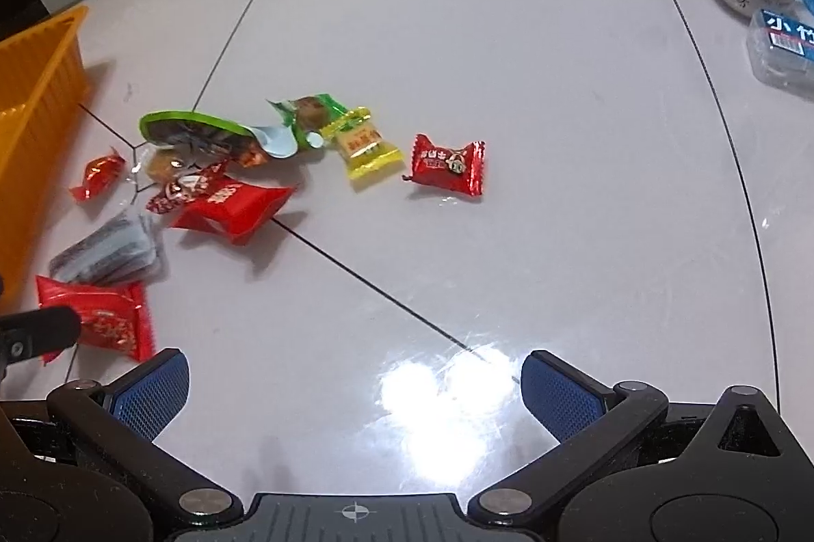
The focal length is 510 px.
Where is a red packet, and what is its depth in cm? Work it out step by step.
Position in the image: (437, 167)
Opposite edges: (412, 160), (483, 169)
Size in pixels = √((483 − 412)² + (169 − 160)²) = 72 px
Real size ≈ 3.8 cm
Distance from the camera = focal length × real size / size in pixels = 510 × 3.8 / 72 = 26.9 cm
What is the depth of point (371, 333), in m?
0.24
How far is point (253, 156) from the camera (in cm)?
29.2
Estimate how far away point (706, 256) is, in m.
0.22
